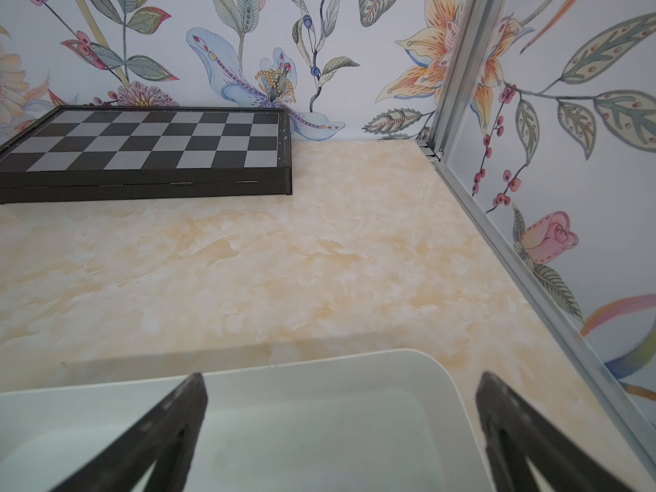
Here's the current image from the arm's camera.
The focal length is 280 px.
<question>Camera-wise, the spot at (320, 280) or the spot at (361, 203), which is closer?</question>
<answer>the spot at (320, 280)</answer>
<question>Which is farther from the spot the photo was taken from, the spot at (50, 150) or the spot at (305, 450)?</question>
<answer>the spot at (50, 150)</answer>
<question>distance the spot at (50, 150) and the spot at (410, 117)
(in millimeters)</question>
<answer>494 mm</answer>
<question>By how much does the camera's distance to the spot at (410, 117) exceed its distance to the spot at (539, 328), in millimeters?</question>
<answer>232 mm</answer>
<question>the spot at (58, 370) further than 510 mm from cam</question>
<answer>no</answer>
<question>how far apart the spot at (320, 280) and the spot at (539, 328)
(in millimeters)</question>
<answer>200 mm</answer>
